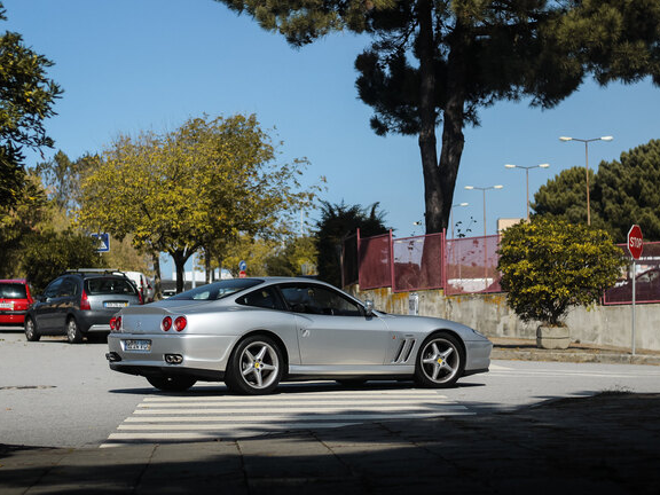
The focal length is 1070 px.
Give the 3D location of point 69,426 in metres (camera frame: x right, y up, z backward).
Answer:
(-2.30, -1.58, -9.47)

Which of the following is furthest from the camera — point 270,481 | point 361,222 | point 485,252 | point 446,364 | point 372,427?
point 361,222

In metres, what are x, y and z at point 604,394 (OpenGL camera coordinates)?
(2.88, -1.54, -11.17)

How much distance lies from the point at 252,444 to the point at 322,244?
32132mm

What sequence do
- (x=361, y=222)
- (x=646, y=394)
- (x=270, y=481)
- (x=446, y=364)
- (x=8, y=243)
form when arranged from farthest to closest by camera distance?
(x=8, y=243)
(x=361, y=222)
(x=446, y=364)
(x=646, y=394)
(x=270, y=481)

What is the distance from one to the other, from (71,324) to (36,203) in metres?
2.98

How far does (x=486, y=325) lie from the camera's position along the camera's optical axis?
92.4ft

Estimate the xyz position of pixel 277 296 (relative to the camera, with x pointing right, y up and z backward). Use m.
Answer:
(-0.62, -0.58, -12.71)

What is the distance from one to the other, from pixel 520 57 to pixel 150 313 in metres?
18.7

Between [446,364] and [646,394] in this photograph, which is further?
[446,364]

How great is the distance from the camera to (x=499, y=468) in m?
5.93

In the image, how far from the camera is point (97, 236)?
35.3m

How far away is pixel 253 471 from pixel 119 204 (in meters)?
36.6

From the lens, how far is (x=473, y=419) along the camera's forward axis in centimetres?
869

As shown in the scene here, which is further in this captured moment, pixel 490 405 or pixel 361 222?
pixel 361 222

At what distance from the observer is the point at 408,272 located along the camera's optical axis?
97.1 ft

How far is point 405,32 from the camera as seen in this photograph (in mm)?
33006

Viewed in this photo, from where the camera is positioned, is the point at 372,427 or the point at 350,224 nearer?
the point at 372,427

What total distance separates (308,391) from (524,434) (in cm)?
571

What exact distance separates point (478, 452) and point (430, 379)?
657 centimetres

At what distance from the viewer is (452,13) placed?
27605 millimetres

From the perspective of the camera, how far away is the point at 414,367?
13.1 m

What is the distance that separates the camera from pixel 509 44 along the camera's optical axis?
94.1 feet
